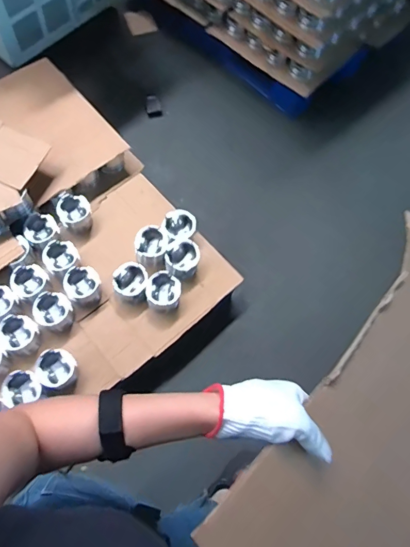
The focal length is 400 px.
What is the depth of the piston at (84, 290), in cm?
135.7
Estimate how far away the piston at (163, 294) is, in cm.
133.2
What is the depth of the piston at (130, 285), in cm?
134.1
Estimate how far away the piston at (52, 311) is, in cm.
129.9
